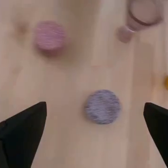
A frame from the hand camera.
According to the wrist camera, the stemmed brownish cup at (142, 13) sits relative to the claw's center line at 78 mm up.
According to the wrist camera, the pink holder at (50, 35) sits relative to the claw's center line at 40 mm up.
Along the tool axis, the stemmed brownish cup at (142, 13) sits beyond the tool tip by 200 mm.
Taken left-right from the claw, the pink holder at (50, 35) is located 72 mm left.
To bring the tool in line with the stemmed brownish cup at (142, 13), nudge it right.
